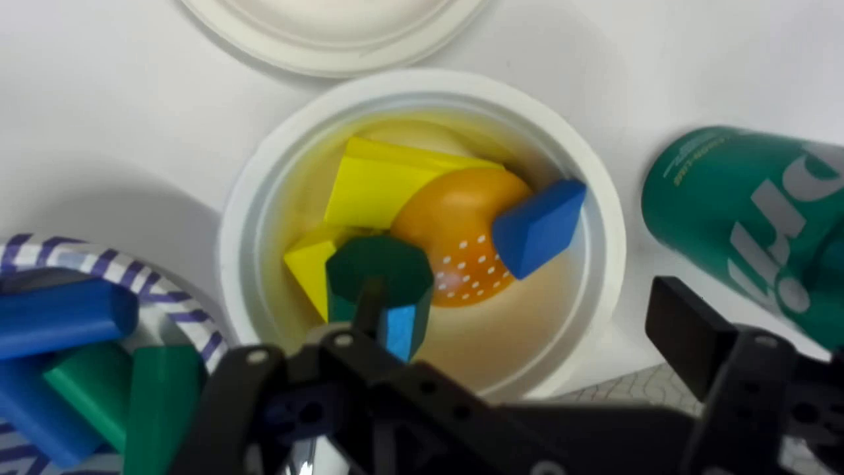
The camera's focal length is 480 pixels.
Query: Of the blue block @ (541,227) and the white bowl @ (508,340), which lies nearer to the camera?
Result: The blue block
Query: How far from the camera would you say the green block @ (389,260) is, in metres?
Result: 0.179 metres
